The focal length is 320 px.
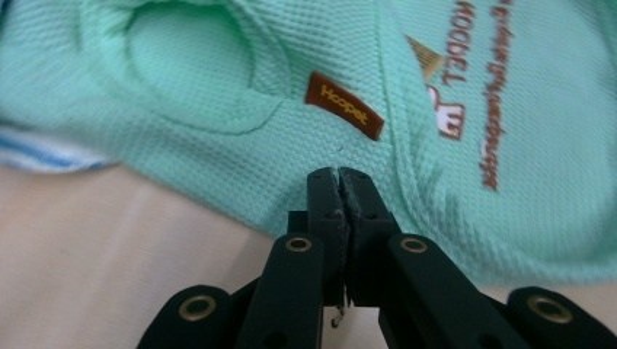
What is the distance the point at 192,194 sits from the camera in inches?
4.03

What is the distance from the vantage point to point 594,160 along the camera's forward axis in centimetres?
11.1

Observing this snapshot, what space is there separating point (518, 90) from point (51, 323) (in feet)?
0.597

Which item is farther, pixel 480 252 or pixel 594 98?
pixel 594 98

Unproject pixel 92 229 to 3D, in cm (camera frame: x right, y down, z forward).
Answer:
(-7.5, 1.9, 10.9)

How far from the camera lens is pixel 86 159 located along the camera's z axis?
0.336 feet

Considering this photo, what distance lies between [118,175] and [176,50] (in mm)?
49

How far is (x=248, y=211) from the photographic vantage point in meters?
0.095

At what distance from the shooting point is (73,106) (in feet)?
0.313

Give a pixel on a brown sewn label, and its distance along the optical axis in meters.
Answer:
[344, 105], 0.102 meters

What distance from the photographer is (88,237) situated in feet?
0.355

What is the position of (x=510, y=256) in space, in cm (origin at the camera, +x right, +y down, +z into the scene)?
(6.0, 2.4, 9.4)

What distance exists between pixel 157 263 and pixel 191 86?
0.199 feet

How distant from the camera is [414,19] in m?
0.131

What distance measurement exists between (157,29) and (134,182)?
5.4 cm

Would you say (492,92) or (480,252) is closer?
(480,252)

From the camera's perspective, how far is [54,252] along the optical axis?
106 millimetres
